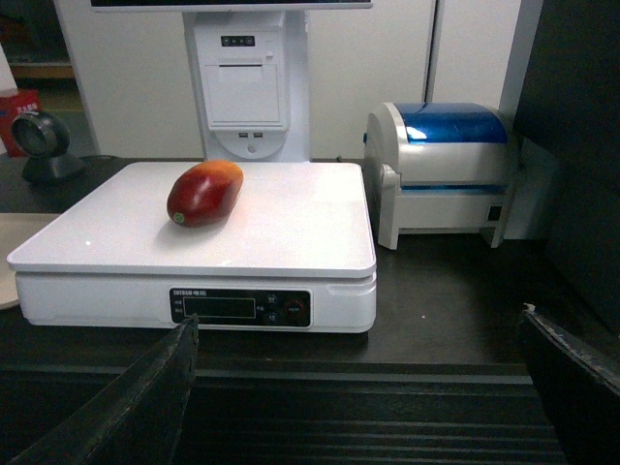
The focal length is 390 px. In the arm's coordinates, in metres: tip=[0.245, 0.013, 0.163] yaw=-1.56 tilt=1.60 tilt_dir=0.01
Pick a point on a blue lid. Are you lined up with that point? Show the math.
Blue lid: at (450, 170)
Where the gripper would land, going straight down: below the image
Gap right in the image ≈ 0.152 m
Gap up in the image ≈ 0.391 m
Image right, in the arm's axes = (cos(yaw), sin(yaw)) = (cos(-1.56), sin(-1.56)) = (0.011, -1.000)
Image up, in the arm's axes = (-sin(yaw), cos(yaw)) = (1.000, 0.011)
Move = gap right · image right + gap up · image up = 0.152 · (0.011, -1.000) + 0.391 · (1.000, 0.011) = (0.393, -0.148) m
Target = tip + move = (0.245, 0.013) + (0.393, -0.148) = (0.638, -0.135) m
Length of the move = √(0.393² + (-0.148)²) = 0.420 m
Lined up (within 0.02 m)? 0.420 ≥ 0.02, so no
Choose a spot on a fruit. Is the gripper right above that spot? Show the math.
Fruit: at (205, 192)
Where the gripper would land, going straight down: below the image
Gap right in the image ≈ -0.122 m
Gap up in the image ≈ 0.282 m
Image right, in the arm's axes = (cos(yaw), sin(yaw)) = (cos(-1.56), sin(-1.56)) = (0.011, -1.000)
Image up, in the arm's axes = (-sin(yaw), cos(yaw)) = (1.000, 0.011)
Move = gap right · image right + gap up · image up = -0.122 · (0.011, -1.000) + 0.282 · (1.000, 0.011) = (0.281, 0.125) m
Target = tip + move = (0.245, 0.013) + (0.281, 0.125) = (0.526, 0.138) m
Length of the move = √(0.281² + 0.125²) = 0.308 m
Lined up (within 0.02 m)? 0.308 ≥ 0.02, so no
